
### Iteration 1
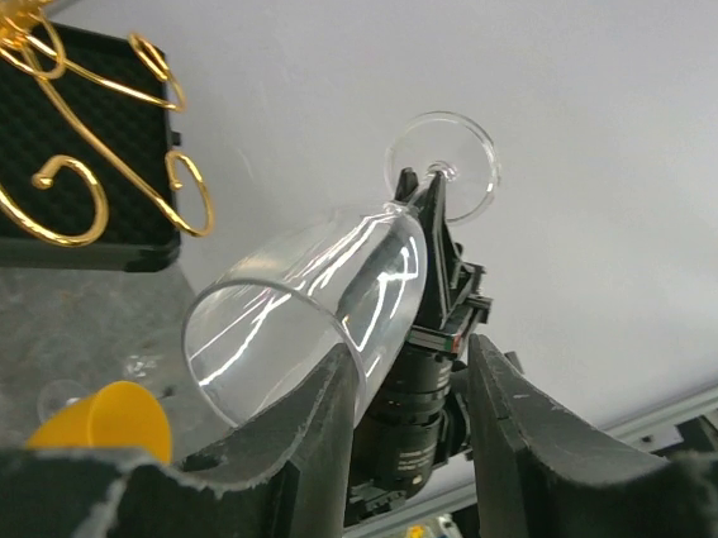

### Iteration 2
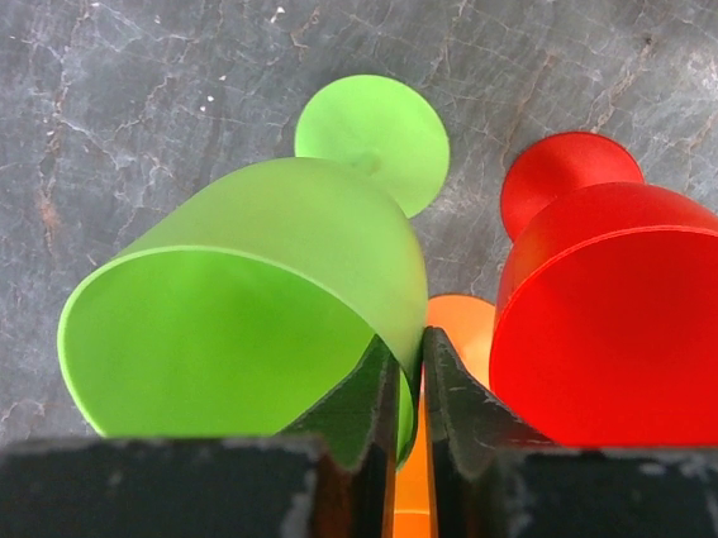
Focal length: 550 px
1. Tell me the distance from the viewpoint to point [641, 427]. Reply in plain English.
Maybe 158 mm.
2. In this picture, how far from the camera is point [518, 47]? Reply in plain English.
It's about 256 mm away.
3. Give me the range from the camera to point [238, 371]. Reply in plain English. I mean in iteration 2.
Looks like 167 mm.
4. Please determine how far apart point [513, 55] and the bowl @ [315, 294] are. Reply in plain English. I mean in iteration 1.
Close to 782 mm.
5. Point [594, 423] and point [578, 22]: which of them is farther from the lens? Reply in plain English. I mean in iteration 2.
That would be point [578, 22].
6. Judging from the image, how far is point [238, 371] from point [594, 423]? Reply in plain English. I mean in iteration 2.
I'd say 109 mm.
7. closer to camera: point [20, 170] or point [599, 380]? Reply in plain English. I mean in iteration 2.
Point [599, 380] is in front.
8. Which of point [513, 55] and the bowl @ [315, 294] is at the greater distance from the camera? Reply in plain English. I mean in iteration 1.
Point [513, 55] is farther.
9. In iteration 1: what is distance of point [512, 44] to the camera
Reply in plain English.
I'd estimate 803 mm.
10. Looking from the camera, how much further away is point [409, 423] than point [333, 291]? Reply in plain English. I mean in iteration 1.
Roughly 190 mm farther from the camera.
